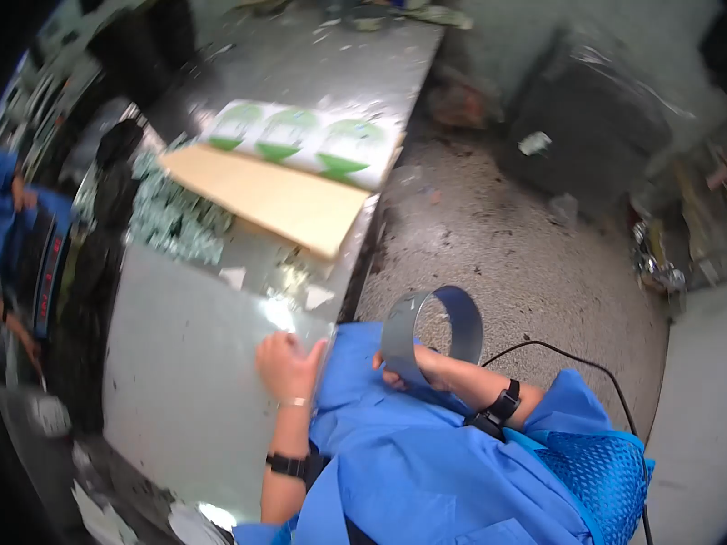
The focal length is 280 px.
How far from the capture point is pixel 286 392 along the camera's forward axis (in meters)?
0.400

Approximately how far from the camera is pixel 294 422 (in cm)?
37.8

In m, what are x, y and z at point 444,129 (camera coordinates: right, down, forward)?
(0.445, -0.815, 1.387)

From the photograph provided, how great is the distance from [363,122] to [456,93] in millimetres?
990

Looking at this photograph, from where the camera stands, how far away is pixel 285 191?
1.744 ft

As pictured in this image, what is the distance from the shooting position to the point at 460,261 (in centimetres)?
122.5

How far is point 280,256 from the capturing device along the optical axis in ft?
1.757

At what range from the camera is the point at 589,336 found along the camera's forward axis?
111.6 centimetres

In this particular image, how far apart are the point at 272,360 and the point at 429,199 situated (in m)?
1.070

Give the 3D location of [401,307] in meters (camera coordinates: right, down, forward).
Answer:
(0.058, 0.054, 0.422)

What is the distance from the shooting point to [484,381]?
34.7cm

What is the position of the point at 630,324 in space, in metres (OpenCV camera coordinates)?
(1.668, 0.343, 1.127)

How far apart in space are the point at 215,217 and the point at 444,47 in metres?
1.455

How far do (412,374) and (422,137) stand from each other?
1.305m

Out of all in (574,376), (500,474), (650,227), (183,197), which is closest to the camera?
(500,474)

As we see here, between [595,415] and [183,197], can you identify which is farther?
[183,197]

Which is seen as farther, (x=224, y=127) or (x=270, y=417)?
(x=224, y=127)

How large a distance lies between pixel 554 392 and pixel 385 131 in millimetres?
597

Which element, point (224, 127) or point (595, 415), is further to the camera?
point (224, 127)

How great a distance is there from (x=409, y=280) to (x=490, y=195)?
2.079ft

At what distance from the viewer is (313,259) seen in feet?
1.712

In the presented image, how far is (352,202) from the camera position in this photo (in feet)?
1.757

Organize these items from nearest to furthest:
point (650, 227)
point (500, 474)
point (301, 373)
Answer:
1. point (500, 474)
2. point (301, 373)
3. point (650, 227)
